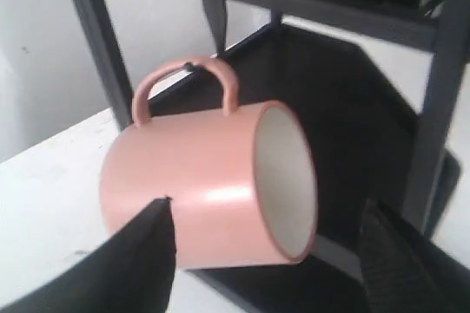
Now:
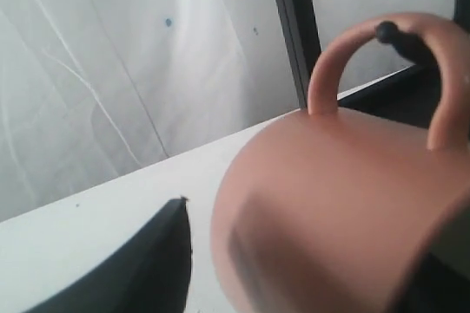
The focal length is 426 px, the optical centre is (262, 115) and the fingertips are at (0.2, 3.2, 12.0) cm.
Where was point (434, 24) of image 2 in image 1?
[208, 61]
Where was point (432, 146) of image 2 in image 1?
[226, 114]
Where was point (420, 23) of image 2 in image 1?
[203, 60]
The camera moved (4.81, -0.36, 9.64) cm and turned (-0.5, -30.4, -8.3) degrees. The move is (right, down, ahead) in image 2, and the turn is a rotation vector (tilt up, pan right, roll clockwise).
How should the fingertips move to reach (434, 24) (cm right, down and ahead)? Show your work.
Same point in image 1: (208, 61)
Lens distortion: small
With the camera's turn undone = (208, 61) rotated by (0.5, 30.4, 8.3) degrees = (454, 62)
Parallax in y = 62 − 24 = 38 px
Pixels from centre = 62 − 115 = -53 px
Depth = (focal length × move down − pixels from centre × move ahead) ÷ parallax = (426 × (-0.36) − (-53) × 9.64) ÷ 38 = (-153.36 − (-510.92)) ÷ 38 = 357.56 ÷ 38 = 9.4 cm
Right of the camera = (x − centre x) × depth ÷ focal length = (434 − 262) × 9.4 ÷ 426 = 3.8 cm
Down from the camera = (y − centre y) × depth ÷ focal length = (24 − 115) × 9.4 ÷ 426 = -2.0 cm
Offset = (right, down, depth) − fingertips = (3.8, -2.0, 9.4) − (0.2, 3.2, 12.0) = (3.6, -5.2, -2.6) cm
Between the fingers? no
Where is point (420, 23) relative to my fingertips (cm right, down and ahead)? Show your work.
Same point in image 1: (203, 60)
Lens distortion: small
With the camera's turn undone = (203, 60) rotated by (0.5, 30.4, 8.3) degrees = (448, 61)
Parallax in y = 61 − 23 = 38 px
Pixels from centre = 61 − 115 = -54 px
Depth = (focal length × move down − pixels from centre × move ahead) ÷ parallax = (426 × (-0.36) − (-54) × 9.64) ÷ 38 = (-153.36 − (-520.56)) ÷ 38 = 367.2 ÷ 38 = 9.7 cm
Right of the camera = (x − centre x) × depth ÷ focal length = (420 − 262) × 9.7 ÷ 426 = 3.6 cm
Down from the camera = (y − centre y) × depth ÷ focal length = (23 − 115) × 9.7 ÷ 426 = -2.1 cm
Offset = (right, down, depth) − fingertips = (3.6, -2.1, 9.7) − (0.2, 3.2, 12.0) = (3.4, -5.3, -2.3) cm
Between the fingers? no
